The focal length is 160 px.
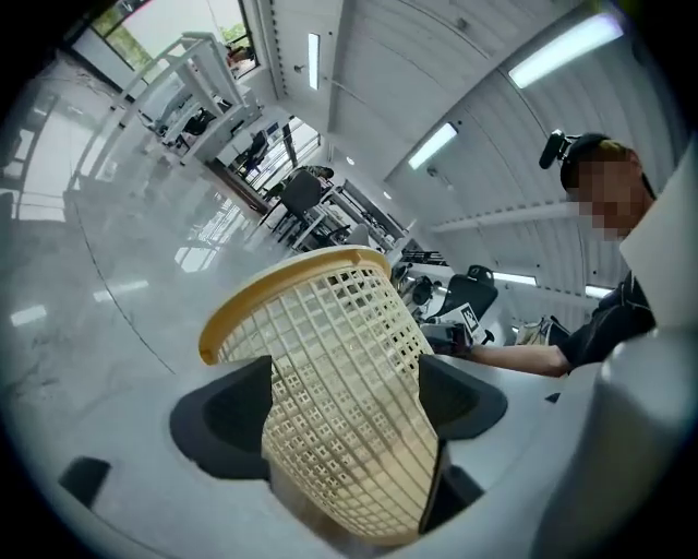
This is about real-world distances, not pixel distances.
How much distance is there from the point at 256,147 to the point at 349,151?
2746 mm

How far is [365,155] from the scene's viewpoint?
3.534 metres

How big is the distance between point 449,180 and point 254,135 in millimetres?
4894

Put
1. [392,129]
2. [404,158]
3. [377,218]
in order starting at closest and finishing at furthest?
1. [392,129]
2. [404,158]
3. [377,218]

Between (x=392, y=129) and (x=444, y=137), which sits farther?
(x=392, y=129)

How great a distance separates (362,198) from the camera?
355.4 centimetres

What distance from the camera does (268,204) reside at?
131.60 inches

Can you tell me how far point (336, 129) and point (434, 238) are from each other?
3.929 metres

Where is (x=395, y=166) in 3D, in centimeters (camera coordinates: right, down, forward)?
(104.3, -247.4, 320.3)

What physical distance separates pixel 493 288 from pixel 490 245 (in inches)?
110.94

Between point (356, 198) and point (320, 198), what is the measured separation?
7.710 ft

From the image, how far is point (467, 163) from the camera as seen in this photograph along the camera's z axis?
1999 millimetres

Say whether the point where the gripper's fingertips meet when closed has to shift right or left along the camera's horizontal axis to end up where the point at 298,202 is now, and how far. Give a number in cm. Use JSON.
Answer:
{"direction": "left", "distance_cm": 56.5}

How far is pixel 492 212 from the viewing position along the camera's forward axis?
92.40 inches

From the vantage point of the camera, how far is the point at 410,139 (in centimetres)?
228.2

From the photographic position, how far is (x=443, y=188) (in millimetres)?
2851

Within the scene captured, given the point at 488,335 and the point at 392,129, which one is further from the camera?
the point at 392,129

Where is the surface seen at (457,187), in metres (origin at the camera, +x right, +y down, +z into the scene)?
(2.055, -1.702, 2.554)

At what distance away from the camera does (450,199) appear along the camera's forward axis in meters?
2.927

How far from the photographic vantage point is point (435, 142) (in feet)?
5.907

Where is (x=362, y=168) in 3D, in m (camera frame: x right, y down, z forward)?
(0.373, -2.876, 3.894)

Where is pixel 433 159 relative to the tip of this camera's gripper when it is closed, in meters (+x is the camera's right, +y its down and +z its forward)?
(1.542, -2.197, 2.330)

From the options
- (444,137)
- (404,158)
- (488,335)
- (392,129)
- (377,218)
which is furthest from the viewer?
(377,218)

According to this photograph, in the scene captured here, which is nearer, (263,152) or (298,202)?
(298,202)

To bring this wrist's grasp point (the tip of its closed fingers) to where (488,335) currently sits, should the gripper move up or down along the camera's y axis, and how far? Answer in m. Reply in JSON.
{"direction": "down", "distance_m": 0.491}

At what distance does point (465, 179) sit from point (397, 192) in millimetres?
1946

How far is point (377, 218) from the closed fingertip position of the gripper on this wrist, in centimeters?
403.0
